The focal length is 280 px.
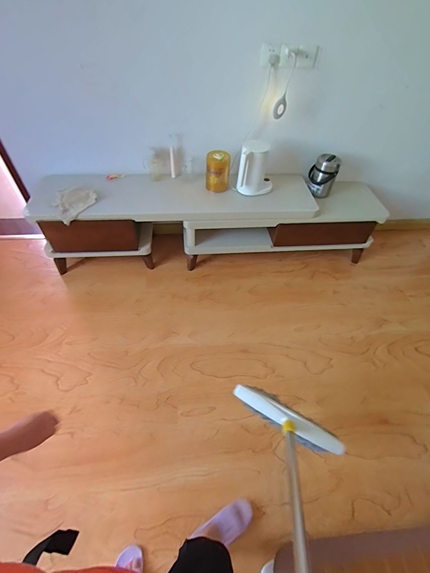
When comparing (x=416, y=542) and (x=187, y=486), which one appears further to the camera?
(x=187, y=486)

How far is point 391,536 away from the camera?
0.884m

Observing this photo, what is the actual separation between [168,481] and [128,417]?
306mm

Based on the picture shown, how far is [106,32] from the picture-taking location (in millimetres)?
1130

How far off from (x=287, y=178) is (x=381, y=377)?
1194 millimetres

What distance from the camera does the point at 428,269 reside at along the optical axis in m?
1.893

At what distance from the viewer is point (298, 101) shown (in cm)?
132.8

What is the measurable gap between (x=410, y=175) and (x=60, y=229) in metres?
2.166

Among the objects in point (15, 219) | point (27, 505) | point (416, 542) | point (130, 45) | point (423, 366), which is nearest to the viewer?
point (416, 542)

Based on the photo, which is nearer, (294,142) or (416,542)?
(416,542)

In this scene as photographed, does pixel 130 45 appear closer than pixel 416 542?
No

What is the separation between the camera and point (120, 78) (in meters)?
1.348

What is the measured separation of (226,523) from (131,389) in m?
0.649

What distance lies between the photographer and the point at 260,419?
1230mm

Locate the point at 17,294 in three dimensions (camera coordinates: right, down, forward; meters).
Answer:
(-1.119, 0.045, 1.584)

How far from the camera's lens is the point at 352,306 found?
65.79 inches

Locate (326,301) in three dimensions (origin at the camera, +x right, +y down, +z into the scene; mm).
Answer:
(676, 90, 1688)

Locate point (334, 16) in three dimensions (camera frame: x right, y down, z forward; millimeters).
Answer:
(507, -1146, 1185)

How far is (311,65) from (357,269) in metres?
1.177

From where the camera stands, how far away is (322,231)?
1655mm

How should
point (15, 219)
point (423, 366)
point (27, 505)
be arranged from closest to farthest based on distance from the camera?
point (27, 505) < point (423, 366) < point (15, 219)

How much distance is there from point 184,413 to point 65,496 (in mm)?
520

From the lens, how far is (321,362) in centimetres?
143.6
